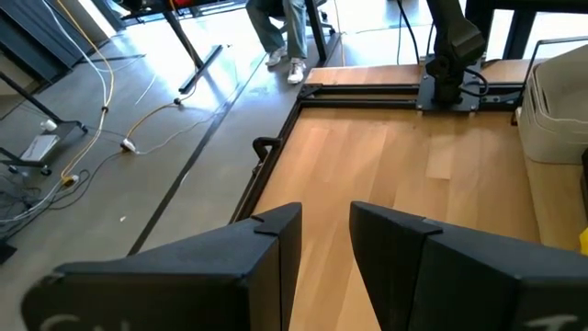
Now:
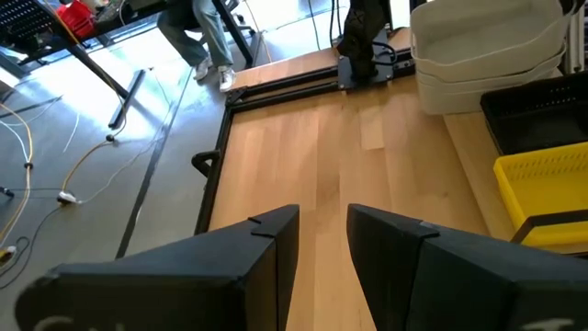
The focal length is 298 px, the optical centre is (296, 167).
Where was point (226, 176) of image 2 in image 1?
[281, 165]
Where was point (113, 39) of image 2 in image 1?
[202, 12]
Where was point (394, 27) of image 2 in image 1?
[488, 57]
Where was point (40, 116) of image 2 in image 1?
[125, 67]
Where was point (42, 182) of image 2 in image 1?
[112, 126]
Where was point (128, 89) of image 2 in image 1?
[203, 60]
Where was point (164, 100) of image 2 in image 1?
[234, 78]
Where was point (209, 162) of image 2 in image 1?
[268, 148]
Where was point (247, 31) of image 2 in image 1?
[328, 30]
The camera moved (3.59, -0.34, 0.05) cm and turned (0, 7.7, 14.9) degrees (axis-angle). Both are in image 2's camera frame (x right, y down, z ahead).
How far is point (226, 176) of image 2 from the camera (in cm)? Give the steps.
Match in image 1: (281, 165)
Lens distortion: small
With the camera's turn undone = (281, 165) rotated by (0, -7.7, -14.9) degrees = (241, 174)
Disparity in x = 241 - 226 = 15 px
Pixels from centre = 241 - 296 = -55 px
Depth = (focal length * move right - pixels from centre * move ahead) / disparity = (298 * 3.59 - (-55) * 0.05) / 15 = (1069.82 - (-2.75)) / 15 = 1072.57 / 15 = 71.5 cm
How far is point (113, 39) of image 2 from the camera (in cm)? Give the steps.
Match in image 1: (202, 12)
Lens distortion: small
With the camera's turn undone = (202, 12) rotated by (0, -7.7, -14.9) degrees = (116, 39)
Disparity in x = 116 - 113 = 3 px, too small to triangulate
Depth ~ 292.7 cm
